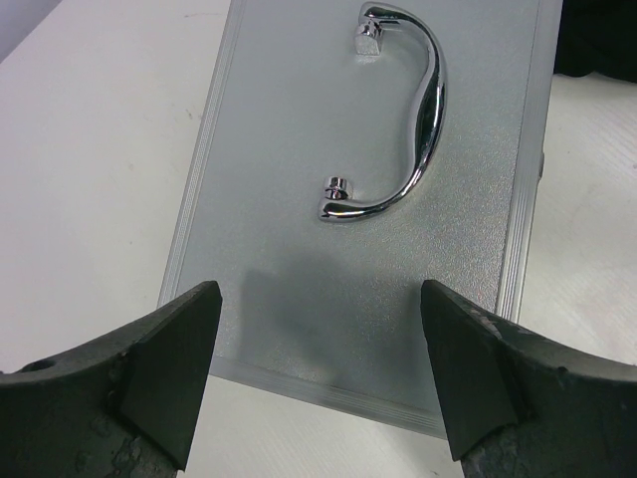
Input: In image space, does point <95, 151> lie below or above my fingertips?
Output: In the photo, point <95, 151> is above the fingertips.
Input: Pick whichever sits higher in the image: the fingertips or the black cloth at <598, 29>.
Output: The black cloth at <598, 29> is higher in the image.
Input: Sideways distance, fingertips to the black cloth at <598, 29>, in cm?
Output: 21 centimeters right or so.
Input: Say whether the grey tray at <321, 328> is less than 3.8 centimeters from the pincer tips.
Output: Yes.
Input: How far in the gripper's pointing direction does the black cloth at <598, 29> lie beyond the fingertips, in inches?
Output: I'd say 9 inches.
